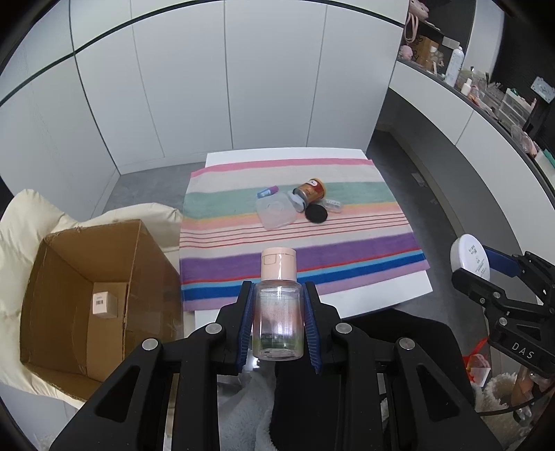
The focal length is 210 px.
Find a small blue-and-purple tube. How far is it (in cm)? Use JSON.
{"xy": [268, 191], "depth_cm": 52.5}
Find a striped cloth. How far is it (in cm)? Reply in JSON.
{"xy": [347, 250], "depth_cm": 46.4}
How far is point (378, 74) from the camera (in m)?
0.827
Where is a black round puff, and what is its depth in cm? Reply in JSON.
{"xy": [316, 212], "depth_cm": 50.8}
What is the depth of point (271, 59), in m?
0.786
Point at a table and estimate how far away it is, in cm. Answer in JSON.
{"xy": [382, 305], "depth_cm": 39.3}
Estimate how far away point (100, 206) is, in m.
1.031
